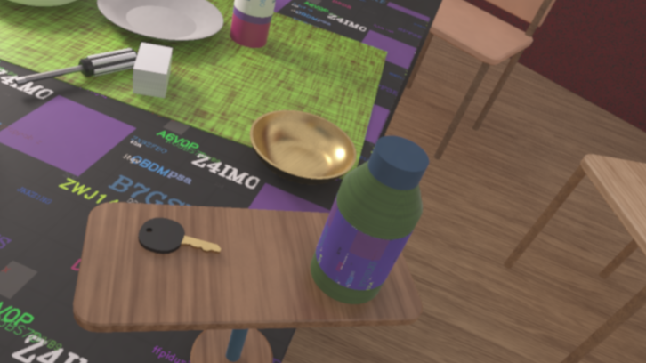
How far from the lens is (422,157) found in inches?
10.74

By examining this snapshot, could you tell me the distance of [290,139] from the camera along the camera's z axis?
2.089ft

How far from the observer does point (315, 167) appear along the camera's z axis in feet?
2.004

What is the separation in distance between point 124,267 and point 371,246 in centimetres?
14.3

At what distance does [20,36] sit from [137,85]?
7.11 inches

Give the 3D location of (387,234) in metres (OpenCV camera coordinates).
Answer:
(0.035, 0.029, 0.277)

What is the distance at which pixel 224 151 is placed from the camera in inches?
23.51

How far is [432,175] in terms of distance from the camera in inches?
76.97

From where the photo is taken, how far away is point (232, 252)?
0.323 meters

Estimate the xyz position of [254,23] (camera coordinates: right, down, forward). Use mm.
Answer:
(-103, -239, 776)

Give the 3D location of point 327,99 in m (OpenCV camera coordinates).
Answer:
(0.007, -0.120, 0.747)

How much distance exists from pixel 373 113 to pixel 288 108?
13.3 cm

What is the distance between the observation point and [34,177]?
491 millimetres

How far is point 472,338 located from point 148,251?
4.204 feet

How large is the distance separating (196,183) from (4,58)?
0.986 feet

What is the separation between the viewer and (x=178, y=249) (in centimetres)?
31.3

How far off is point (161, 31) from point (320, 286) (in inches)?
22.70

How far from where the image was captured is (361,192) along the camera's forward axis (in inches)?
10.79
